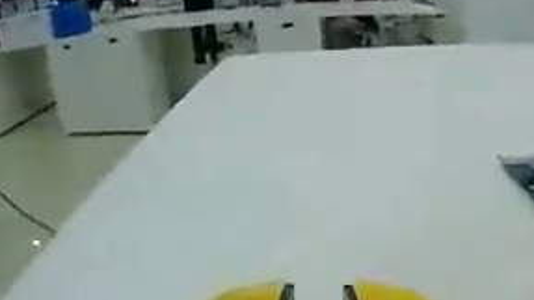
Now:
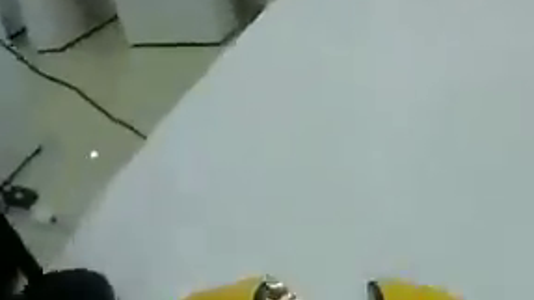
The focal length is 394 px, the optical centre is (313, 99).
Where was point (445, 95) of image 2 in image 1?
[315, 193]
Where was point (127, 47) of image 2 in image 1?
[64, 135]
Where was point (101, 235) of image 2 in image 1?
out of view
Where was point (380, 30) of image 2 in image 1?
[271, 128]
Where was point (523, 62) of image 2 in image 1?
[405, 148]
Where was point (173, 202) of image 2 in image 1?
[63, 295]
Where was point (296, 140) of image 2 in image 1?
[168, 243]
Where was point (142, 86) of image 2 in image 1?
[80, 174]
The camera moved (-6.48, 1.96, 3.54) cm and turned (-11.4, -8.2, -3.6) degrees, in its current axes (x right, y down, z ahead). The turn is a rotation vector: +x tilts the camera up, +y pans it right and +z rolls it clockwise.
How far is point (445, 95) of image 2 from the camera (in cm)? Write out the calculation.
In image 1: (315, 193)
Lens distortion: too large to triangulate
Depth: about 33.1 cm
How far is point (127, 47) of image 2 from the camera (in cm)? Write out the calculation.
In image 1: (64, 135)
Lens distortion: too large to triangulate
Depth: about 267.2 cm
